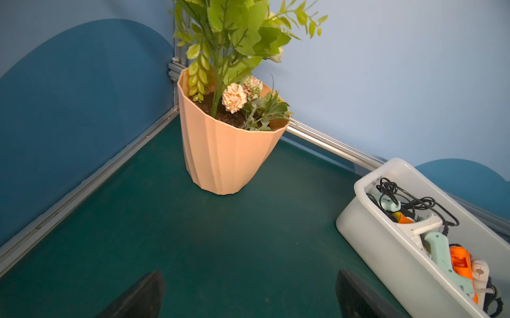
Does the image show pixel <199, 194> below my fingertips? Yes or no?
No
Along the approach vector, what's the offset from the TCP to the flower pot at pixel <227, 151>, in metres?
0.187 metres
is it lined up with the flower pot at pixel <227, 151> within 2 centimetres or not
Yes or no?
No
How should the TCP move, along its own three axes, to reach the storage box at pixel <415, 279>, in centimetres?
28.6 centimetres right, 20.9 centimetres down and 13.5 centimetres forward
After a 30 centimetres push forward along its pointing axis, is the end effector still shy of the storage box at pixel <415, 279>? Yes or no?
No
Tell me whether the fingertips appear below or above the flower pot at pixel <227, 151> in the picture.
Below
